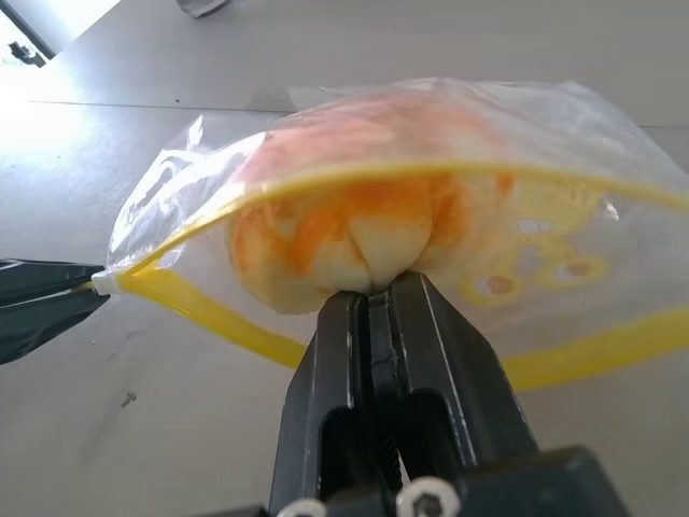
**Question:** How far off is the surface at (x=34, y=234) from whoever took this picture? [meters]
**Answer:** 0.339

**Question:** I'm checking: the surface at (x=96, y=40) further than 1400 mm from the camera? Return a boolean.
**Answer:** False

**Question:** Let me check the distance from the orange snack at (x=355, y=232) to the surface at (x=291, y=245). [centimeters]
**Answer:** 1.4

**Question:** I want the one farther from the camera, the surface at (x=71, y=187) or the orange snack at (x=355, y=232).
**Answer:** surface at (x=71, y=187)

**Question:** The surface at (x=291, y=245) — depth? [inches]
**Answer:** 3.4

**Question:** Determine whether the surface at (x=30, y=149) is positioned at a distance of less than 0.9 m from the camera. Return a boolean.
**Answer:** True

